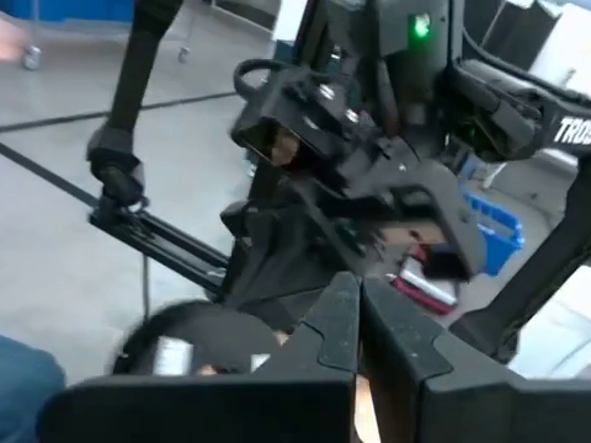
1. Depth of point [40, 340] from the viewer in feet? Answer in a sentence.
The depth is 4.3 feet.
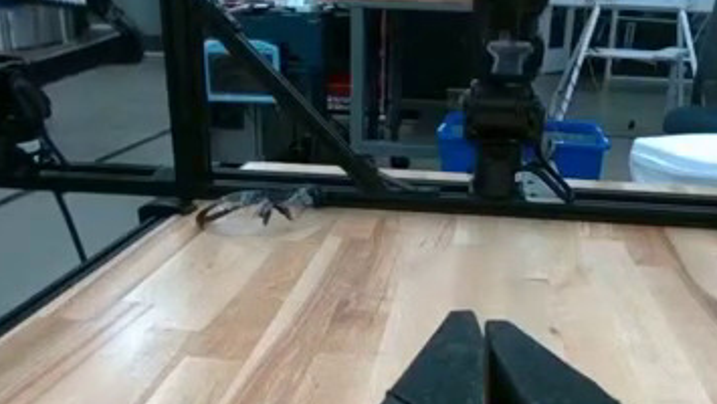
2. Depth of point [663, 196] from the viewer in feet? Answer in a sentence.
The depth is 2.5 feet.
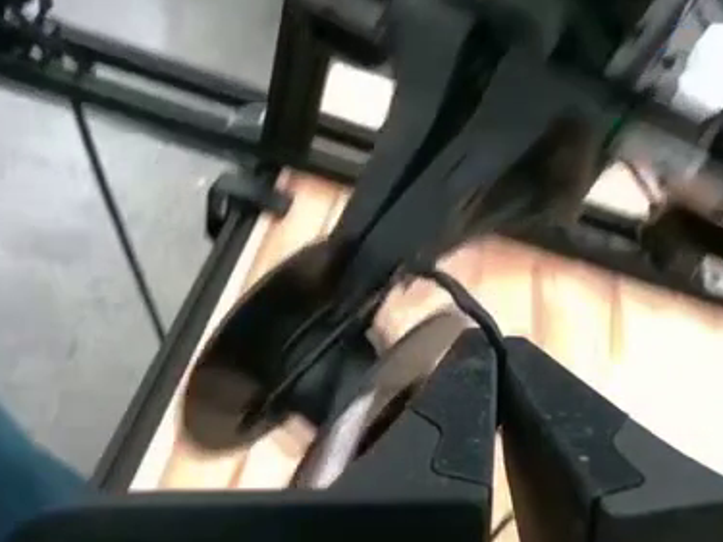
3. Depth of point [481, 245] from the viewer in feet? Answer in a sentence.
The depth is 1.7 feet.
